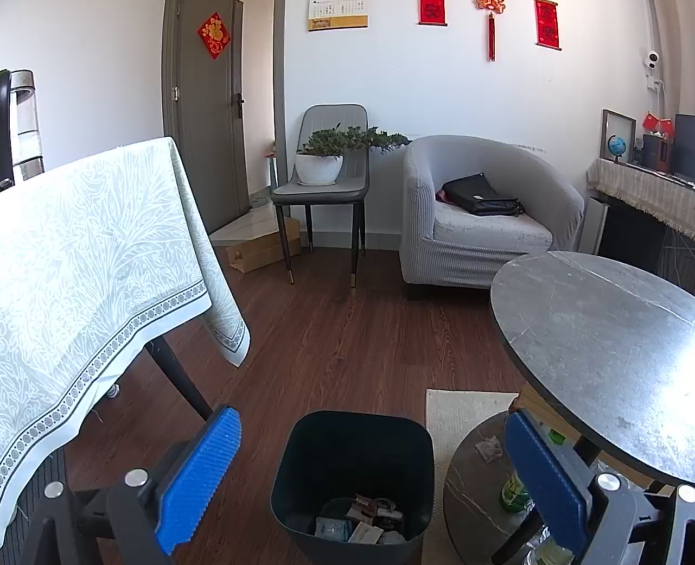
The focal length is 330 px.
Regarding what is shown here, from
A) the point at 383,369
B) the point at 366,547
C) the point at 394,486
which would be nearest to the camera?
the point at 366,547

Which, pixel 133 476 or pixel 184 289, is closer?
pixel 133 476

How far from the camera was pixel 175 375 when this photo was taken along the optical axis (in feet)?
1.96

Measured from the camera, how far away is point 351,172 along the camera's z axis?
1622 millimetres

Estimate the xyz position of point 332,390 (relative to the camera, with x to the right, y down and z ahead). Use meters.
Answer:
(-0.047, 0.312, 0.936)

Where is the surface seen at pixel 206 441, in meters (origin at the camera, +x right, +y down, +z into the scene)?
(-0.045, 0.048, 0.088)

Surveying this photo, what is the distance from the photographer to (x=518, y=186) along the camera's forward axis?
1.33m

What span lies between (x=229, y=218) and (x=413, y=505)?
2.56m

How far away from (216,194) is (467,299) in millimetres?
2012

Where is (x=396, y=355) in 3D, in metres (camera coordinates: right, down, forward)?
(0.162, 0.240, 1.070)

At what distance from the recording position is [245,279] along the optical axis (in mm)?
1635

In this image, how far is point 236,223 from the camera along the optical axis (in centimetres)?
259.4

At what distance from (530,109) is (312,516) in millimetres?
1927

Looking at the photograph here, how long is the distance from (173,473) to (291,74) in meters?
1.93

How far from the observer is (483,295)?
141.2 cm

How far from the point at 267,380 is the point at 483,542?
76.2 centimetres

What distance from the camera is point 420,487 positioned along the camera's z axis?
1.546ft

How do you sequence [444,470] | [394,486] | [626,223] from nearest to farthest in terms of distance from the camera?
1. [394,486]
2. [444,470]
3. [626,223]

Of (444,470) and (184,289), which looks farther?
(444,470)

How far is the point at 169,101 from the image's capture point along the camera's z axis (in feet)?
5.72

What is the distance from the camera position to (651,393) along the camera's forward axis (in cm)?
19.6

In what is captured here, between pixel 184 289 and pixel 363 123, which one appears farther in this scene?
pixel 363 123

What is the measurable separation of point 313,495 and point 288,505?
0.485 feet
